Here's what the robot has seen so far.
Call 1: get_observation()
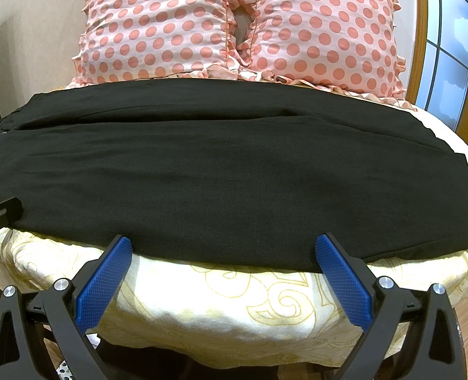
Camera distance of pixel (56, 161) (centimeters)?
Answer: Around 16.4 cm
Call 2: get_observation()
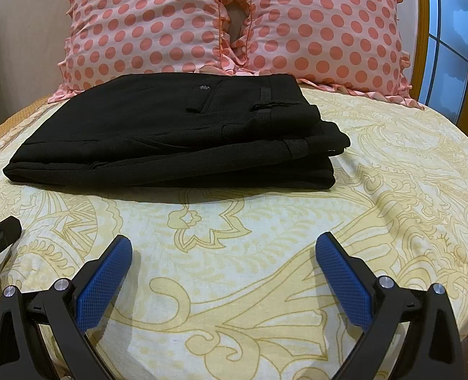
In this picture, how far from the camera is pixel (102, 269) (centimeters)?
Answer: Around 7.5 cm
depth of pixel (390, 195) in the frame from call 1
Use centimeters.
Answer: Around 13.5 cm
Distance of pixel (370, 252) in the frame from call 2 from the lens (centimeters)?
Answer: Around 10.7 cm
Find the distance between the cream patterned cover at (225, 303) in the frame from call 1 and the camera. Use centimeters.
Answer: Around 8.9 cm
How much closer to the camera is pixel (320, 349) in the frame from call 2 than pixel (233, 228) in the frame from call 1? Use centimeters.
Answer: 4.7 cm
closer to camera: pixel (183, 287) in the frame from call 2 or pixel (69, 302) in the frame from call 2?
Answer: Pixel (69, 302) in the frame from call 2
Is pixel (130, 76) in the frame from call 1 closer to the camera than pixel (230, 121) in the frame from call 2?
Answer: No
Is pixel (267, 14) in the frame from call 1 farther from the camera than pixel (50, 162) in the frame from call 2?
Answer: Yes
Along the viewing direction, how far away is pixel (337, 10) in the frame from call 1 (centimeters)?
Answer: Around 31.4 cm
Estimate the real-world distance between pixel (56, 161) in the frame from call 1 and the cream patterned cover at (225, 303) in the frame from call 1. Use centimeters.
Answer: Around 20.2 cm
